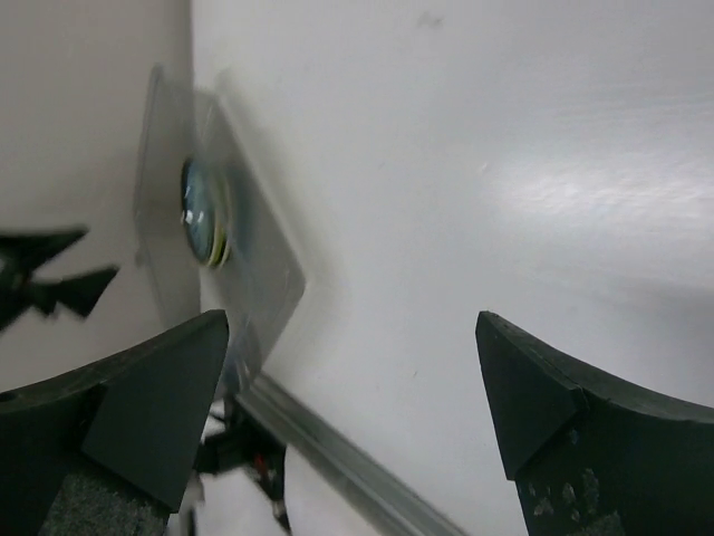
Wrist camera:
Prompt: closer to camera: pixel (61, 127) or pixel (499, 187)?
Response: pixel (499, 187)

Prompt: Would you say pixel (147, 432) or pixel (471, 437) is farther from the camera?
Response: pixel (471, 437)

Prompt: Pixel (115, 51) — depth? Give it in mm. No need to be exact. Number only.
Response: 713

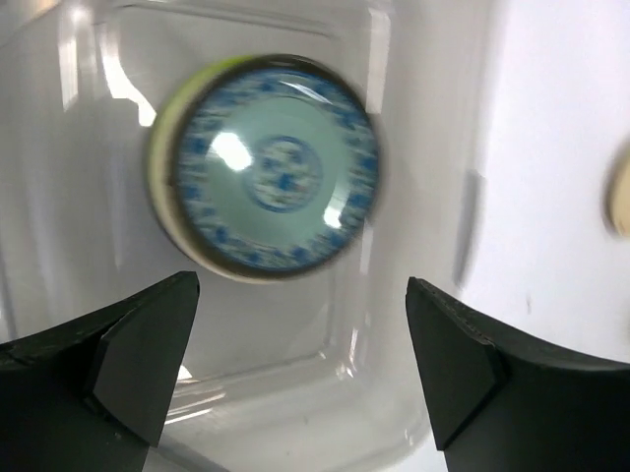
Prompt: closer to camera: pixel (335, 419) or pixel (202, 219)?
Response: pixel (202, 219)

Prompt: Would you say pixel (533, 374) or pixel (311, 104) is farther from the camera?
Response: pixel (311, 104)

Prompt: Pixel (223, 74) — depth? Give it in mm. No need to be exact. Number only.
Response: 234

